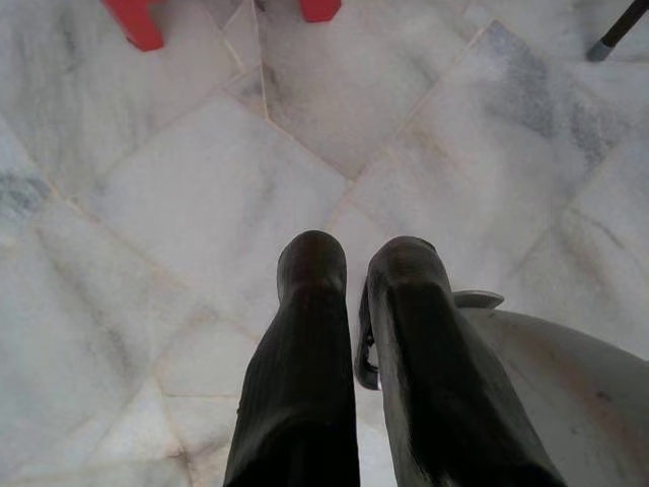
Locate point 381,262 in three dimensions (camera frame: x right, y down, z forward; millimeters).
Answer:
(11, 4, 86)

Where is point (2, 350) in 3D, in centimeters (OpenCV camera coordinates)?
(-53.5, 17.9, 67.3)

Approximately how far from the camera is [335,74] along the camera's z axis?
0.65m

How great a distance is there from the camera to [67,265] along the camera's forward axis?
668 millimetres

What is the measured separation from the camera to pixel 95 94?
66.9cm

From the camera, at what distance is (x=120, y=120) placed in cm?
66.7

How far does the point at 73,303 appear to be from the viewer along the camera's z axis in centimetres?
66.6

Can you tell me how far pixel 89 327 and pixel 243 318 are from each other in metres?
0.26

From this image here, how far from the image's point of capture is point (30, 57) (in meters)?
0.68

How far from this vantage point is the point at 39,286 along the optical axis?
2.199 feet

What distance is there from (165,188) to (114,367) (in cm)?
30.2

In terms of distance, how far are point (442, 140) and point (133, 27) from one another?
0.49 m

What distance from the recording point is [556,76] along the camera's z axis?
63.9 centimetres

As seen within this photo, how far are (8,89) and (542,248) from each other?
0.90 m

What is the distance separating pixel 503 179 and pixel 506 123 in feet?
0.29

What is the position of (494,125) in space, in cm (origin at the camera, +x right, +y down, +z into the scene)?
(26.0, -18.2, 64.1)

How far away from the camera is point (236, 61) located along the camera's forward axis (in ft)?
2.16

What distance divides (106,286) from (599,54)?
859 millimetres
